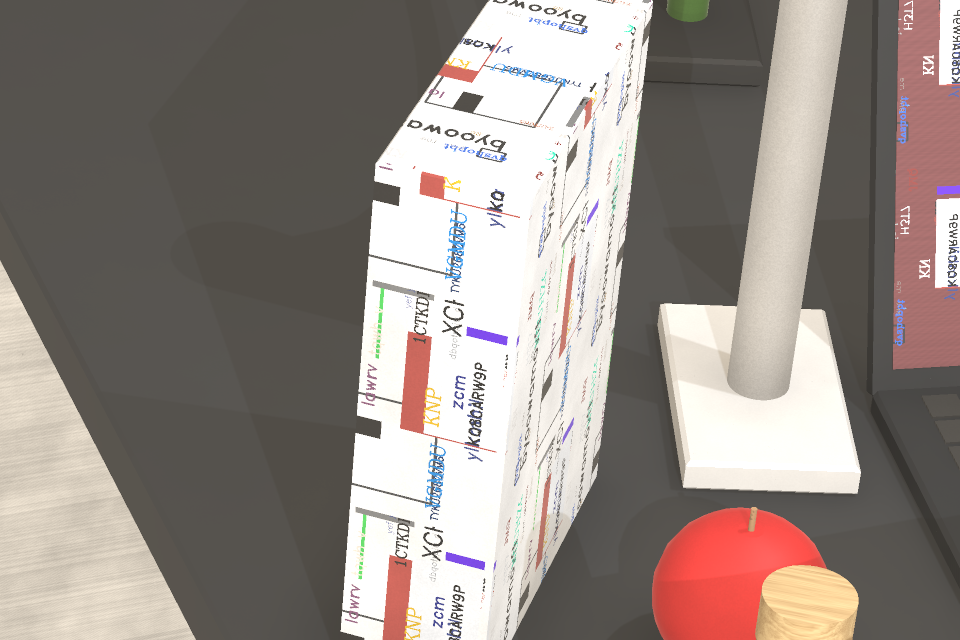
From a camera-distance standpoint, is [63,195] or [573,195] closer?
[573,195]

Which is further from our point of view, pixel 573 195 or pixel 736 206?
pixel 736 206

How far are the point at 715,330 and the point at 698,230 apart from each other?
107 mm

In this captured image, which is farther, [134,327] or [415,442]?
[134,327]

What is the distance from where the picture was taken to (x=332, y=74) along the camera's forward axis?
73.57 inches

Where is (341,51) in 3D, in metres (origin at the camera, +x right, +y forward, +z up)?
(-0.069, 1.888, 0.134)

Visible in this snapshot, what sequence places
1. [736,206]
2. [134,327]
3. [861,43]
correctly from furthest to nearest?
[861,43], [736,206], [134,327]

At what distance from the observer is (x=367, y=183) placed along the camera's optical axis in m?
1.786

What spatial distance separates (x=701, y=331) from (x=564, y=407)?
19.2cm

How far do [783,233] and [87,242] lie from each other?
0.335 metres

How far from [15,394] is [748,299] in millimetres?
1102

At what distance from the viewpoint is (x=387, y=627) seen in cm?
146.9

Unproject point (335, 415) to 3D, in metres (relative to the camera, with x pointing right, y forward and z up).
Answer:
(-0.062, 1.627, -0.041)

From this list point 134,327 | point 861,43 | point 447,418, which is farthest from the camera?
point 861,43

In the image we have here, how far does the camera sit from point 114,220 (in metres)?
1.742

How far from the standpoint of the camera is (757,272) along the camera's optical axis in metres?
1.603

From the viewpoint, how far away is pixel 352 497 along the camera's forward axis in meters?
1.442

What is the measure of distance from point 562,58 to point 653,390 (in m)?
0.268

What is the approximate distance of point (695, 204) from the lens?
5.886 ft

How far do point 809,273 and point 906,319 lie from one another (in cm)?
10.9

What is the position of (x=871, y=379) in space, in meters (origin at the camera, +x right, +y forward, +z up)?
(0.171, 1.654, -0.026)

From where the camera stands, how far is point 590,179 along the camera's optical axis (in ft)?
4.727

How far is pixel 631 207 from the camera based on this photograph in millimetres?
1787
